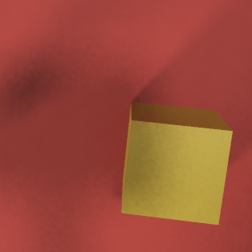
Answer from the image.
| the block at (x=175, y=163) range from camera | 5.2 in |
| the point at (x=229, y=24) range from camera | 5.9 in |
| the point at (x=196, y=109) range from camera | 6.1 in |
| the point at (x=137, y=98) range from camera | 6.1 in |
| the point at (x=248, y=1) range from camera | 5.8 in |
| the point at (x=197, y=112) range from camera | 5.9 in |
